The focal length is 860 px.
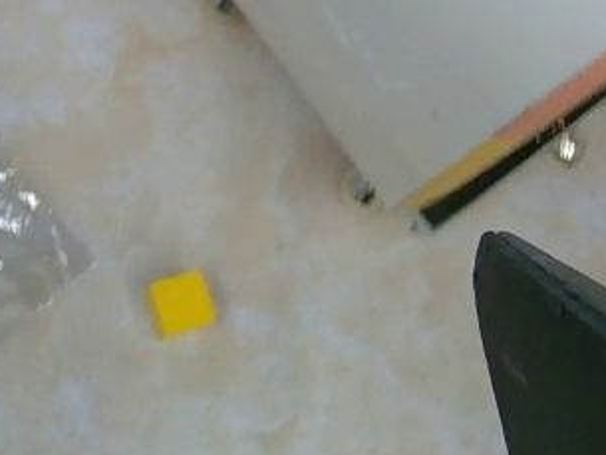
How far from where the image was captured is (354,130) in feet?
1.120

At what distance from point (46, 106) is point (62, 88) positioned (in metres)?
0.013

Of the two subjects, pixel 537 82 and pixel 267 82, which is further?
pixel 267 82

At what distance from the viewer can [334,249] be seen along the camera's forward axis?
0.448 m

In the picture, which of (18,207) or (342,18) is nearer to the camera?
(342,18)

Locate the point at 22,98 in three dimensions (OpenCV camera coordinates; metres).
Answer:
(-0.141, -0.065, 0.417)

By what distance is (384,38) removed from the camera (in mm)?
296

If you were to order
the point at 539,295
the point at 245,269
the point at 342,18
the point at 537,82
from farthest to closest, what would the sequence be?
the point at 245,269
the point at 342,18
the point at 537,82
the point at 539,295

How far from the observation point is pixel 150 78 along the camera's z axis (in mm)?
439

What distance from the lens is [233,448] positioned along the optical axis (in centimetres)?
41.1

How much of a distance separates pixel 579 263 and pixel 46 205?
28.7 cm

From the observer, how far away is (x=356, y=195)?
17.97 inches

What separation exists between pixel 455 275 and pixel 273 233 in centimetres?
10.1

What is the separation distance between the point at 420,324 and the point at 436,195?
132 mm

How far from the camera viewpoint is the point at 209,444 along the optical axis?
40.9cm

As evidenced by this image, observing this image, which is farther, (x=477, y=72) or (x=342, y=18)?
(x=342, y=18)

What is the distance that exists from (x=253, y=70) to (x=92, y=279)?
141 millimetres

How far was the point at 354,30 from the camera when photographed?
30.6 centimetres

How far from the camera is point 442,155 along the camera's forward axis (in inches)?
11.93

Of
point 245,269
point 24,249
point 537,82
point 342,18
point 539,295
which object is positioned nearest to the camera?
point 539,295

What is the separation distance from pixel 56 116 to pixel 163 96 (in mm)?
56

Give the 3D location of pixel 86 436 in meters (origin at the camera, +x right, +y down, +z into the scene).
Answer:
(-0.099, 0.094, 0.393)

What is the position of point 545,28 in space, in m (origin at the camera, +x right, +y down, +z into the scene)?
(0.070, -0.058, 0.252)
